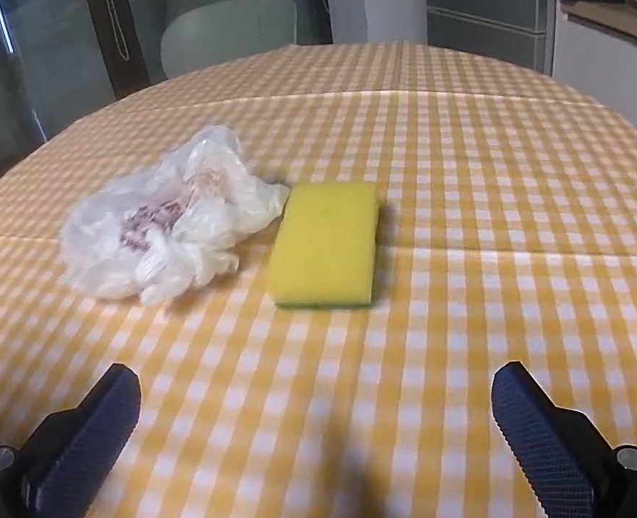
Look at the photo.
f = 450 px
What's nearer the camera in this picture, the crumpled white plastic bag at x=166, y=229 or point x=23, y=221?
the crumpled white plastic bag at x=166, y=229
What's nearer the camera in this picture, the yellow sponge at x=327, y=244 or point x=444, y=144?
the yellow sponge at x=327, y=244
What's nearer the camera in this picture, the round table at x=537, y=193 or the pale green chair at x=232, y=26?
the round table
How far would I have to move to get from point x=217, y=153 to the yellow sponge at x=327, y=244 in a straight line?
9.6 cm
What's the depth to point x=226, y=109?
50.5 cm
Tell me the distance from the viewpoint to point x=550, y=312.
22.2 cm
